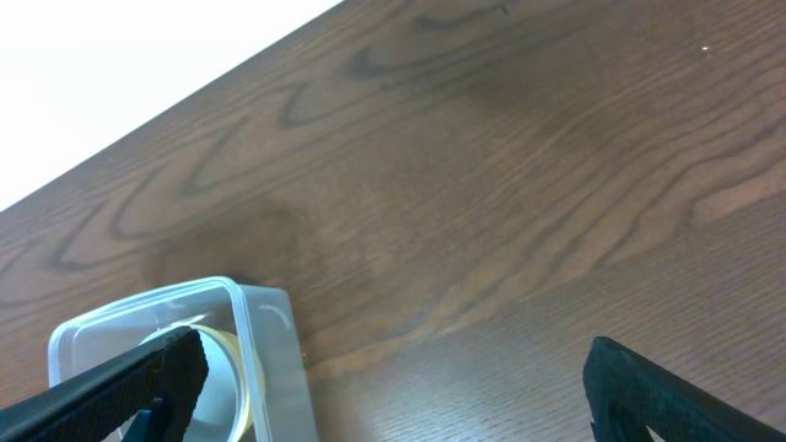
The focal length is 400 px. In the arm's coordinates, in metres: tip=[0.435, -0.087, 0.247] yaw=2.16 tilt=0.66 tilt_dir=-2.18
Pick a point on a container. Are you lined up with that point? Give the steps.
Container: pixel (247, 311)
Spot straight below the gripper: (473, 314)
Error right in the picture ~ -0.156 m
Error up in the picture ~ 0.002 m
Picture right, in the arm's axes = (cos(yaw), sin(yaw)) = (cos(2.16), sin(2.16)) = (-0.556, 0.831)
Picture up, in the arm's axes = (-sin(yaw), cos(yaw)) = (-0.831, -0.556)
Move = error right * picture right + error up * picture up = -0.156 * (-0.556, 0.831) + 0.002 * (-0.831, -0.556) = (0.085, -0.131) m
Goal = tip + move = (0.435, -0.087) + (0.085, -0.131) = (0.520, -0.218) m
Length of the move = sqrt(0.085**2 + (-0.131)**2) = 0.156 m
Lined up (within 0.02 m)? 0.156 >= 0.02, so no
